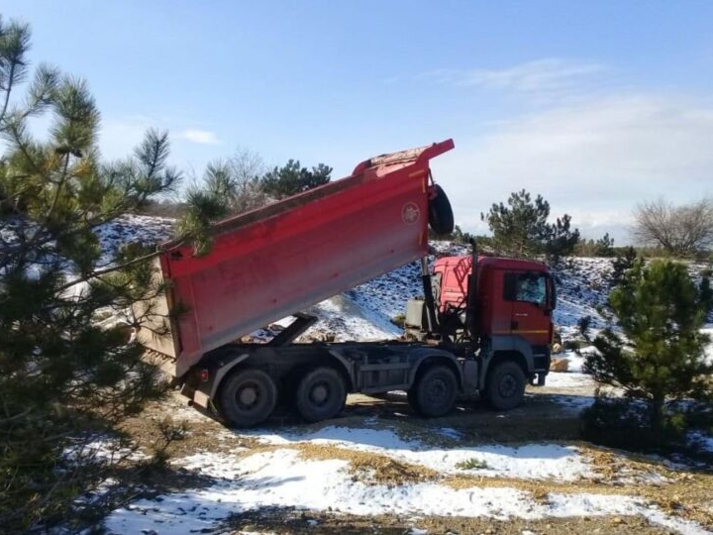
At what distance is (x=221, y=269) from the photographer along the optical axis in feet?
33.5

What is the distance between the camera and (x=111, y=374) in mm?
4862

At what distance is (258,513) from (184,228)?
3.15 m

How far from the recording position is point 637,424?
1088 centimetres

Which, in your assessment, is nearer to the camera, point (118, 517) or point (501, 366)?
point (118, 517)

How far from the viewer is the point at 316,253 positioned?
11121 millimetres

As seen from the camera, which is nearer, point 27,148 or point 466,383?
point 27,148

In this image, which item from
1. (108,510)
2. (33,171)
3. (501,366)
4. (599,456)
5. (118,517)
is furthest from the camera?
(501,366)

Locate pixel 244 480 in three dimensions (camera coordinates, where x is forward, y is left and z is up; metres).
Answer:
(8.34, 1.22, -2.31)

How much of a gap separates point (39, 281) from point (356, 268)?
7.33m

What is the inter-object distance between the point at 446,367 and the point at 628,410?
3019 millimetres

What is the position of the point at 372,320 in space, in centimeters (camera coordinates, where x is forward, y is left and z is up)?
(2437, -52, -169)

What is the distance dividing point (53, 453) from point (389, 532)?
9.32 ft

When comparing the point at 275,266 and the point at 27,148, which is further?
the point at 275,266

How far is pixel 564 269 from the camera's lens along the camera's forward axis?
36904 mm

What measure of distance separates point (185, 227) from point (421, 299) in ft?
30.3

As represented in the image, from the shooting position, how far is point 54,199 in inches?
182

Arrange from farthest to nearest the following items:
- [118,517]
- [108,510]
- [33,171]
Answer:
[118,517] → [108,510] → [33,171]

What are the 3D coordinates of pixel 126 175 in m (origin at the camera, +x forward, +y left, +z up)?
(4.71, 1.41, 0.56)

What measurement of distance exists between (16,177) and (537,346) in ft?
35.9

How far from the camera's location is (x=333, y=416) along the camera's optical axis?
11.6m

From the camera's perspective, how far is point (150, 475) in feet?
18.8

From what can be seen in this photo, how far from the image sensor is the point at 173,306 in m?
5.91
